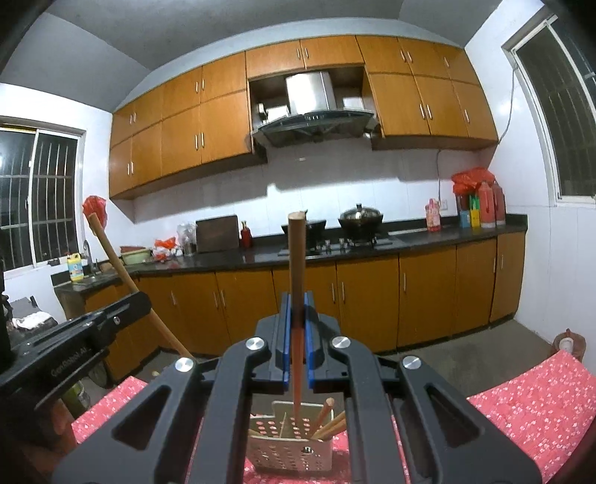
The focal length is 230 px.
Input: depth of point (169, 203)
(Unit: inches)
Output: Point (169, 203) sits about 79.8 in away.
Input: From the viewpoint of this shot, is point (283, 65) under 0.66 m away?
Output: Nope
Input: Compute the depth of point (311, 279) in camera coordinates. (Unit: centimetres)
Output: Point (311, 279) sits about 133.7 cm away.
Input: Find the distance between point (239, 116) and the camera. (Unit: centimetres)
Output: I'd estimate 145.6 cm.
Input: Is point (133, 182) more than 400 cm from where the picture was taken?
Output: Nope
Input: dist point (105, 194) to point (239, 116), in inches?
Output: 63.1 in or so.
